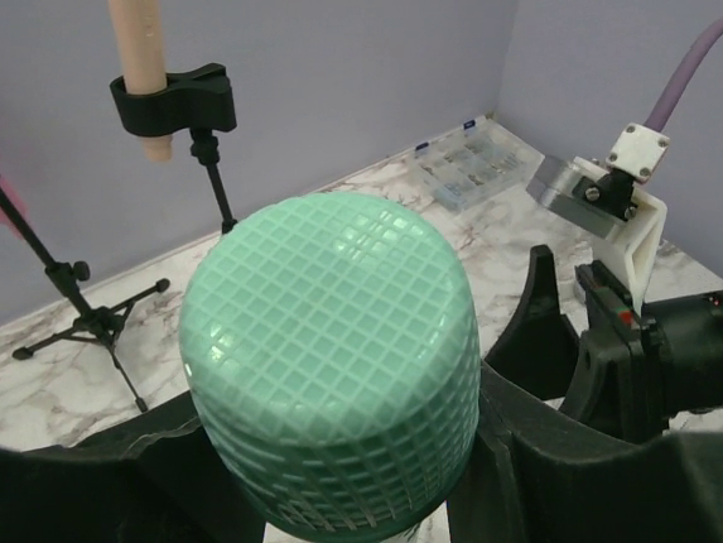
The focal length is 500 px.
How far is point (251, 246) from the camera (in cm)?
8.0
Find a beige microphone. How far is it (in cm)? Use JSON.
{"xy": [149, 68], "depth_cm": 39.7}
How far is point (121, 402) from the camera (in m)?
0.582
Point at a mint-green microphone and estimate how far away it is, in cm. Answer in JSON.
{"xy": [328, 336], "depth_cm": 7.0}
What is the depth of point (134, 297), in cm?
63.5
